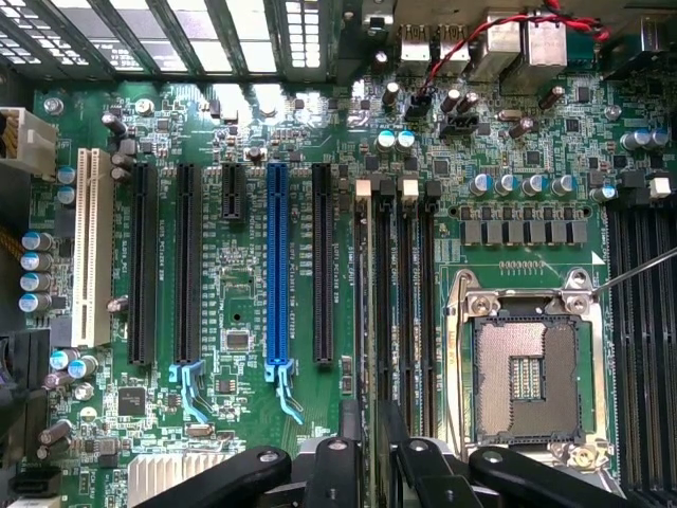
So how far away from us is point [378, 236] in this picture? In millimeters, please. Digits only.
197
Work out how far the ram seen at [370, 319] is from the camera's viewpoint. In millimeters, please. Digits only. Write "missing" for anything that's not in the picture.
192
